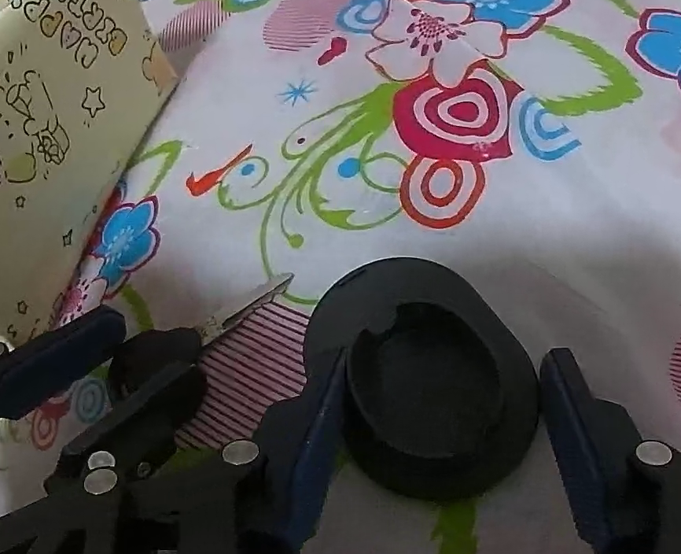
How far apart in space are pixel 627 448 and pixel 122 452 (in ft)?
0.365

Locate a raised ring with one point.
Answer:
(423, 376)

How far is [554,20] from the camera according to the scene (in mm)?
184

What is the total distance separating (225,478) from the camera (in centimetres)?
7.7

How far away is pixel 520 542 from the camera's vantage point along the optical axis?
0.100 m

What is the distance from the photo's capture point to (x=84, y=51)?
0.164m

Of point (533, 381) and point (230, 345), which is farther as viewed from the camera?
point (230, 345)

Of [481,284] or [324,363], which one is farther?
[481,284]

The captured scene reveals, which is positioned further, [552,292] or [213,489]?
[552,292]

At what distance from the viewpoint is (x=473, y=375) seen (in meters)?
0.113

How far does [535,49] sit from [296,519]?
19.3 cm

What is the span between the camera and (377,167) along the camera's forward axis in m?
0.166

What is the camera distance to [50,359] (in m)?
0.128

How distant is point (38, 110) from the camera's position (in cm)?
14.9

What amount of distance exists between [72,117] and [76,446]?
128mm

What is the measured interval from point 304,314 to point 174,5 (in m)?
0.266

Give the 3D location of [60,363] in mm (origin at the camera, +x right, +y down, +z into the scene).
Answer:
(-89, 28, 132)

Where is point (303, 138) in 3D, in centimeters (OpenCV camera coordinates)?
(-1.6, -5.3, 18.3)
